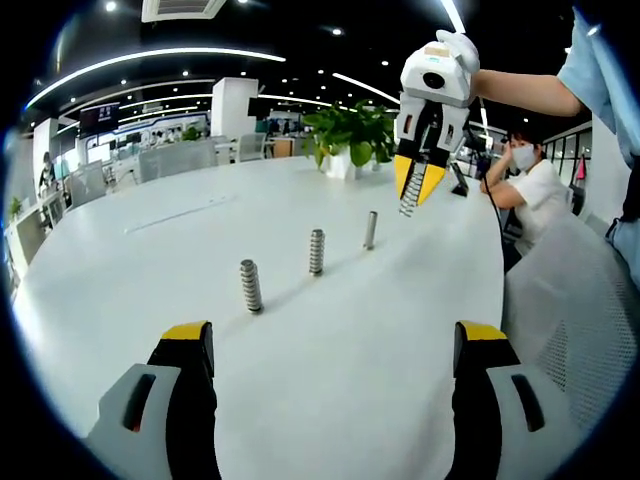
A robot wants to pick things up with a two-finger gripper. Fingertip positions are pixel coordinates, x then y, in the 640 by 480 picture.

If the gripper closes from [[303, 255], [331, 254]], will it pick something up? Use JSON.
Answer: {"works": true}

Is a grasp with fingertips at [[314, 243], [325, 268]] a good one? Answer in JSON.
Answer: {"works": true}

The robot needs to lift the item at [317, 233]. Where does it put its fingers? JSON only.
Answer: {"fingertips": [[294, 258], [339, 251]]}

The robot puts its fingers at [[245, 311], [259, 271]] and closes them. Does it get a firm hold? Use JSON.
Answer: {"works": true}

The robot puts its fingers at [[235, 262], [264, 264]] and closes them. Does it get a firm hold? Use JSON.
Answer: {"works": false, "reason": "misses"}

